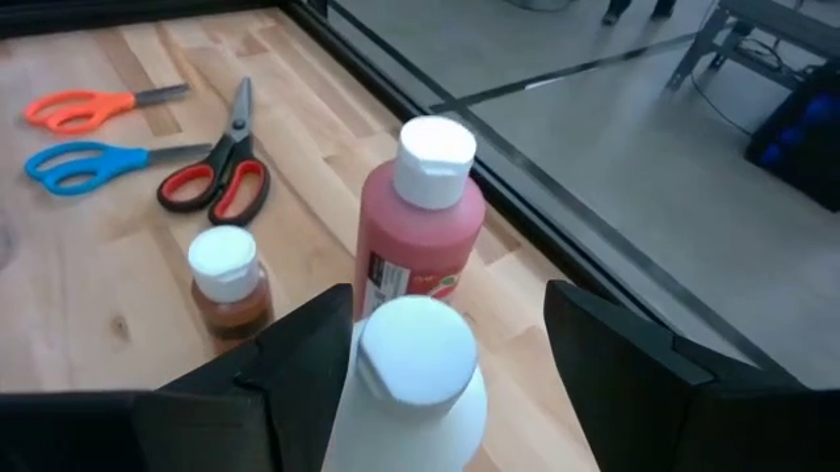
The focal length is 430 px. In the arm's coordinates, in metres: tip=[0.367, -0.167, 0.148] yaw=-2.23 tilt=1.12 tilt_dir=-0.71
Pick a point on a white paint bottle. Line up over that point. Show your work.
White paint bottle: at (410, 382)
Going straight down, the gripper lands at: (459, 307)
Error right in the image ~ -0.012 m
Error up in the image ~ -0.020 m
Image right, in the arm's axes = (cos(yaw), sin(yaw)) = (cos(-2.23), sin(-2.23)) = (-0.612, -0.790)
Image up, in the arm's axes = (-sin(yaw), cos(yaw)) = (0.790, -0.612)
Move = error right * image right + error up * image up = -0.012 * (-0.612, -0.790) + (-0.020) * (0.790, -0.612) = (-0.008, 0.022) m
Target = tip + move = (0.367, -0.167) + (-0.008, 0.022) = (0.359, -0.145) m
Distance to move = sqrt((-0.008)**2 + 0.022**2) = 0.023 m
Lined up to begin with (within 0.02 m)? 0.023 >= 0.02, so no
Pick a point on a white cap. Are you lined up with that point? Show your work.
White cap: at (435, 168)
Going straight down, the gripper lands at: (459, 307)
Error right in the image ~ -0.005 m
Error up in the image ~ 0.054 m
Image right, in the arm's axes = (cos(yaw), sin(yaw)) = (cos(-2.23), sin(-2.23)) = (-0.612, -0.790)
Image up, in the arm's axes = (-sin(yaw), cos(yaw)) = (0.790, -0.612)
Move = error right * image right + error up * image up = -0.005 * (-0.612, -0.790) + 0.054 * (0.790, -0.612) = (0.046, -0.029) m
Target = tip + move = (0.367, -0.167) + (0.046, -0.029) = (0.413, -0.196) m
Distance to move = sqrt(0.046**2 + (-0.029)**2) = 0.054 m
Lined up (within 0.02 m)? 0.054 >= 0.02, so no
